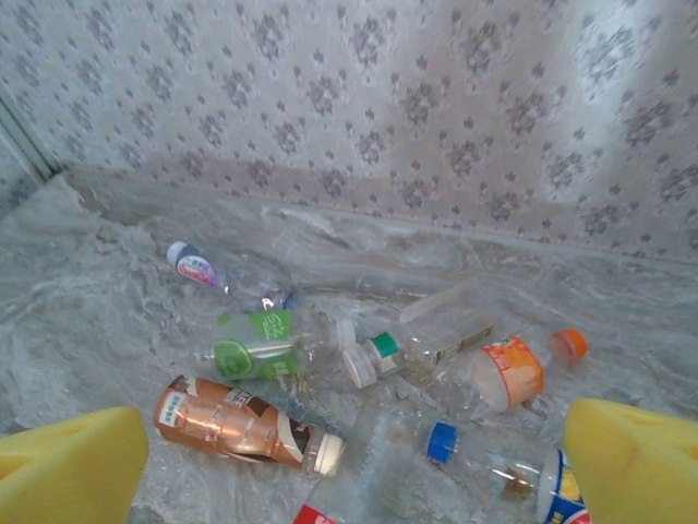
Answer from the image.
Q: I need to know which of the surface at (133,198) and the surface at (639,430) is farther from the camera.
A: The surface at (133,198).
